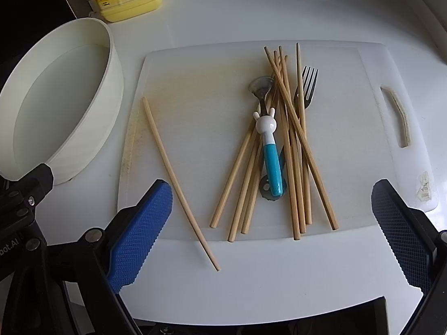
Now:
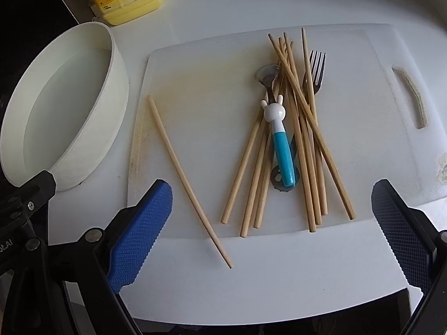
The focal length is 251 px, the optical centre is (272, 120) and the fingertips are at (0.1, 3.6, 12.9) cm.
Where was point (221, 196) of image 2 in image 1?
[210, 201]
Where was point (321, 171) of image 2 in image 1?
[307, 183]
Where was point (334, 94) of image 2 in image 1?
[324, 110]
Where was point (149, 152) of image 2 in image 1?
[141, 153]
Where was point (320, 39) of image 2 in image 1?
[314, 54]
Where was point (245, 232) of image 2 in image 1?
[233, 237]
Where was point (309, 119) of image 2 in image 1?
[298, 133]
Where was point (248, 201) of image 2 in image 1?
[237, 207]
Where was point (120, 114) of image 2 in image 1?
[114, 113]
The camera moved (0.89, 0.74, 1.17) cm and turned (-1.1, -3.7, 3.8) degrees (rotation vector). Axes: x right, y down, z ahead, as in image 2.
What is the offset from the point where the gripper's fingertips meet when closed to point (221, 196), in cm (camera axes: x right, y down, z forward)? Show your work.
In image 1: (210, 201)
Lens distortion: small
Corrected for the turn = (210, 201) rotated by (1.1, 3.7, -3.8) degrees = (232, 198)
Disparity in x = 232 − 221 = 11 px
Pixels from centre = 232 − 272 = -40 px
Depth = (focal length × move right − pixels from centre × move ahead) ÷ disparity = (251 × 0.89 − (-40) × 1.17) ÷ 11 = (223.39 − (-46.8)) ÷ 11 = 270.19 ÷ 11 = 24.6 cm
Right of the camera ≈ -5.3 cm
Down from the camera ≈ 7.8 cm
Offset = (right, down, depth) − fingertips = (-5.3, 7.8, 24.6) − (0.1, 3.6, 12.9) = (-5.4, 4.2, 11.7) cm
Between the fingers? no
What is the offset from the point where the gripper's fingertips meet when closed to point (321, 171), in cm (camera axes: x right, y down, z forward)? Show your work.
In image 1: (307, 183)
Lens distortion: small
Corrected for the turn = (307, 183) rotated by (1.1, 3.7, -3.8) degrees = (327, 176)
Disparity in x = 327 − 321 = 6 px, too small to triangulate
Estimated depth ≈ 24.3 cm
Right of the camera ≈ 4.9 cm
Down from the camera ≈ 5.1 cm
Offset = (right, down, depth) − fingertips = (4.9, 5.1, 24.3) − (0.1, 3.6, 12.9) = (4.8, 1.5, 11.4) cm
Between the fingers? no
